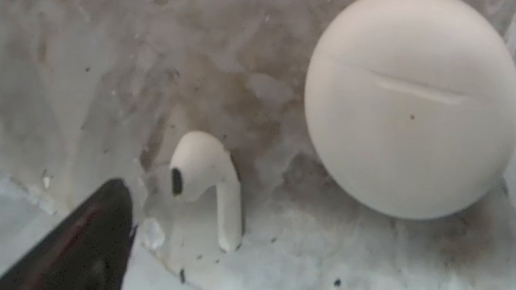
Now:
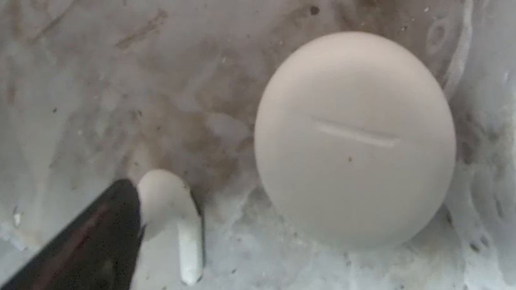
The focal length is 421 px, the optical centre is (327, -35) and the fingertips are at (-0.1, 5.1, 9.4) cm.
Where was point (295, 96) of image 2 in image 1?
[352, 50]
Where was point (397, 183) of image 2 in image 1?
[461, 144]
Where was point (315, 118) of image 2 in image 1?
[375, 73]
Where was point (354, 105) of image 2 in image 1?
[417, 61]
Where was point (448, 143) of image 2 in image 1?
out of view
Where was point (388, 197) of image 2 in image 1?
[451, 159]
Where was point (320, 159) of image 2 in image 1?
[380, 117]
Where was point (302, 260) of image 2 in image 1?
[346, 229]
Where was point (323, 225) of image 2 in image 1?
[378, 187]
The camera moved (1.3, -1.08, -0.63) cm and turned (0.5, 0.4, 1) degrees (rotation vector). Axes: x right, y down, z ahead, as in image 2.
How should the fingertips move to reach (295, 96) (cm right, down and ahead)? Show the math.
Match in image 1: (352, 50)
Lens distortion: small
With the camera's turn undone = (352, 50) rotated by (-0.5, -0.4, -1) degrees = (351, 53)
Parallax in x = 351 - 295 = 56 px
Pixels from centre = 351 - 327 = 24 px
Depth = (focal length * move right - pixels from centre * move ahead) / parallax = (421 * 1.3 - 24 * (-0.63)) / 56 = (547.3 - (-15.12)) / 56 = 562.42 / 56 = 10.0 cm
Right of the camera ~ -0.8 cm
Down from the camera ~ 2.9 cm
From the fingertips = (right, down, depth) - fingertips = (-0.8, 2.9, 10.0) - (-0.1, 5.1, 9.4) = (-0.7, -2.2, 0.6) cm
Between the fingers? no
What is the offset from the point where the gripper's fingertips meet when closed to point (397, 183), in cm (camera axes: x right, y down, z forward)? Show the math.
Match in image 1: (461, 144)
Lens distortion: small
With the camera's turn undone = (461, 144) rotated by (-0.5, -0.4, -1) degrees = (461, 146)
Parallax in x = 461 - 397 = 64 px
Pixels from centre = 461 - 327 = 134 px
Depth = (focal length * move right - pixels from centre * move ahead) / parallax = (421 * 1.3 - 134 * (-0.63)) / 64 = (547.3 - (-84.42)) / 64 = 631.72 / 64 = 9.9 cm
Right of the camera ~ 1.6 cm
Down from the camera ~ 4.8 cm
From the fingertips = (right, down, depth) - fingertips = (1.6, 4.8, 9.9) - (-0.1, 5.1, 9.4) = (1.7, -0.3, 0.5) cm
Between the fingers? maybe
